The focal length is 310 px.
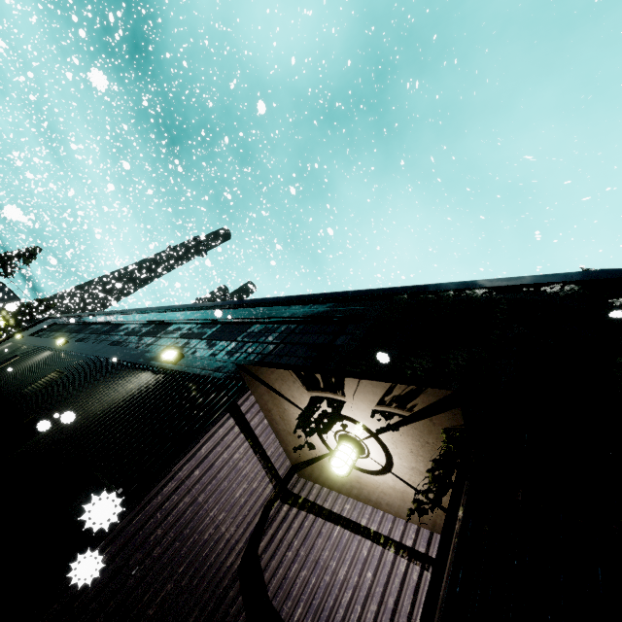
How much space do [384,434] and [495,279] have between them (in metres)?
2.95

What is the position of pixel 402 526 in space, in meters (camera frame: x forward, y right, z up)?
(4.18, 1.23, -2.89)

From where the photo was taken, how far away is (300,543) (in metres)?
4.45

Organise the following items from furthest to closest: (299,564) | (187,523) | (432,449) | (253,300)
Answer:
(253,300), (299,564), (187,523), (432,449)

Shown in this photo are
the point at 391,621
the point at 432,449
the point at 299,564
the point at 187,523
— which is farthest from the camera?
the point at 299,564

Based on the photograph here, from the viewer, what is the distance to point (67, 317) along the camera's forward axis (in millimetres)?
19109

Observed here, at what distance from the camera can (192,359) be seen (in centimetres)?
652

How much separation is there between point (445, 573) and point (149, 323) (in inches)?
441

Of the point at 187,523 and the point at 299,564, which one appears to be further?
the point at 299,564

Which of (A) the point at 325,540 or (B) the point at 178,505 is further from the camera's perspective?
(A) the point at 325,540

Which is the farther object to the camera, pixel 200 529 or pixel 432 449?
pixel 200 529

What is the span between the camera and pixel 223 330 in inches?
307

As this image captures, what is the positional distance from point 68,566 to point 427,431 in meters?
3.78

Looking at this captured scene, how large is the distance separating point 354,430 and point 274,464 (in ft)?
6.59

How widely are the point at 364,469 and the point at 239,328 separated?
14.8 feet

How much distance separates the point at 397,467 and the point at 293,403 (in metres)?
1.49

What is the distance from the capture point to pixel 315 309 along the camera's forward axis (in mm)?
6516

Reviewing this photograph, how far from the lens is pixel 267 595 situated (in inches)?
159

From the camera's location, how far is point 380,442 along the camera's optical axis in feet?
11.8

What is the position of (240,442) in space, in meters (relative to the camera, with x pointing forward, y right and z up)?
(4.54, -1.03, -1.92)

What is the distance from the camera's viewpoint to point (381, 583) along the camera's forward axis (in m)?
3.72

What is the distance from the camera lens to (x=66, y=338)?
14141 millimetres

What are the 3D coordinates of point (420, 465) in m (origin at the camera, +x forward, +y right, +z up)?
(3.40, 1.20, -1.69)
